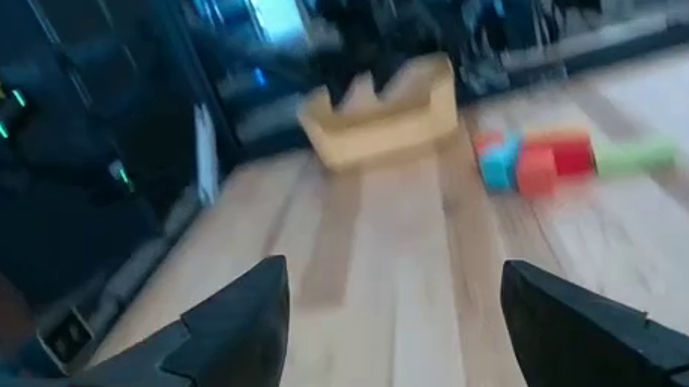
Input: What's the distance to point (386,71) from the camera position? Tell me briefly.
Output: Estimated at 22.8 inches.
Input: What's the distance to point (74,305) from the camera position? Tell me briefly.
Output: Estimated at 17.3 inches.
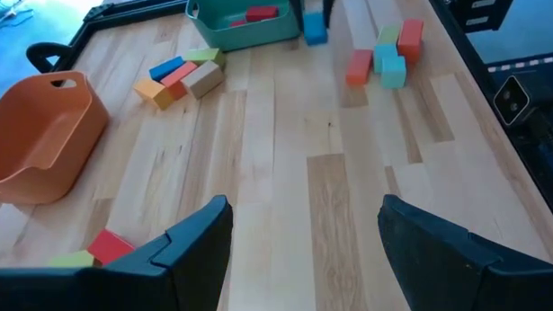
Input: What's the distance to point (397,11) from the camera position? Tell me briefly.
Output: Estimated at 20.4 inches.
Input: What's the distance to point (207,132) from the camera position? Tell me briefly.
Output: Estimated at 17.2 inches.
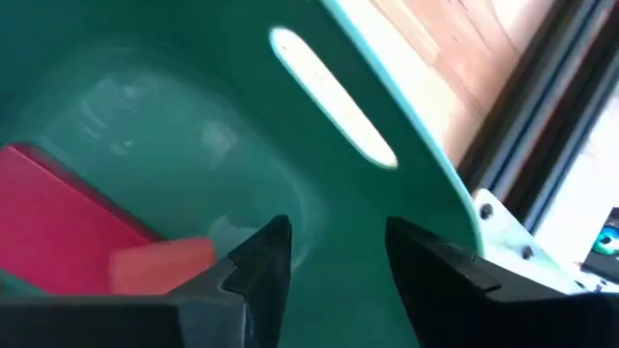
Input: What's the distance to point (353,126) from the camera position? Tell me briefly.
Output: Estimated at 5.9 inches.
Input: What's the distance to point (432,296) from the camera position? Tell me briefly.
Output: Estimated at 3.0 inches.
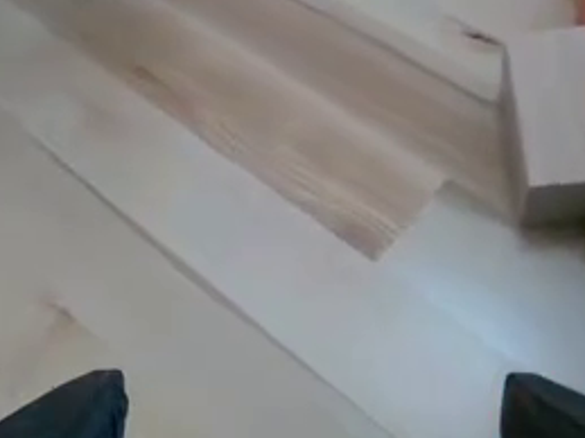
Input: What's the distance to point (389,423) from the camera position? Tell me briefly.
Output: Estimated at 9.4 inches.
Input: What's the distance to point (64,123) from the camera position? Tell me briefly.
Output: Estimated at 12.8 inches.
